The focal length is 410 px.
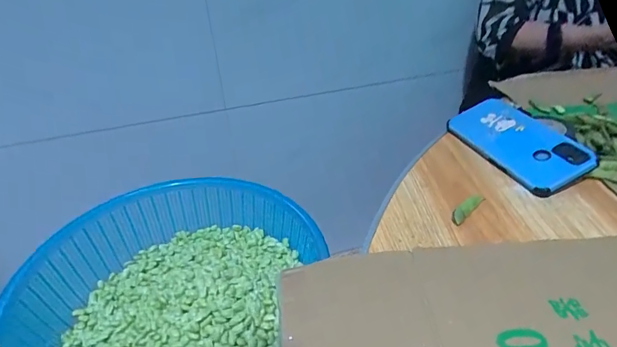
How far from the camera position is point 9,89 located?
23.41 inches

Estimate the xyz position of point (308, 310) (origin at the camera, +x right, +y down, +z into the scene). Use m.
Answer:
(0.000, 0.107, 0.323)

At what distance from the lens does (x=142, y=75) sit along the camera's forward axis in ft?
1.33

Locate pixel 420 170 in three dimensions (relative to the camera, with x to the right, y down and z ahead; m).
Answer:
(0.128, -0.003, 0.470)

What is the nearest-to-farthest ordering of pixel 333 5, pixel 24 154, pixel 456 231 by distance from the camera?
pixel 456 231, pixel 333 5, pixel 24 154

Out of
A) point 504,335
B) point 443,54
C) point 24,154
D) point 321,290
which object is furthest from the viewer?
point 443,54

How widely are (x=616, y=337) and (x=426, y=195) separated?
0.20 metres

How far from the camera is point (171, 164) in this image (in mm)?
941

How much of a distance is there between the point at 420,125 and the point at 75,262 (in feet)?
2.97

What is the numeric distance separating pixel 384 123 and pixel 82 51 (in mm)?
816

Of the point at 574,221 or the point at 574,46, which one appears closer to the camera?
the point at 574,221

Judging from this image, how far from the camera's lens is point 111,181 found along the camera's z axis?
84.1 centimetres

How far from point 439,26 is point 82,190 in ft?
2.71

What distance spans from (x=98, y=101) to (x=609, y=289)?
1.897 ft

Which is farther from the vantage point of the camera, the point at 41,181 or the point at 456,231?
the point at 41,181

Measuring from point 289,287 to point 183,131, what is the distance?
0.60m

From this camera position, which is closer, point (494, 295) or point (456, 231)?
point (494, 295)

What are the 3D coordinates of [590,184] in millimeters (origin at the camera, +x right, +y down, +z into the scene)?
(297, 11, 435)

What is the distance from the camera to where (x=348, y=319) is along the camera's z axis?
1.039ft

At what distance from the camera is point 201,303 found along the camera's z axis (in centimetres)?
49.6

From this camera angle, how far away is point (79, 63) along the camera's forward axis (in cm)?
44.2

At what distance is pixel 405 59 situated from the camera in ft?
3.04

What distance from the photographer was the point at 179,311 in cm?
49.2
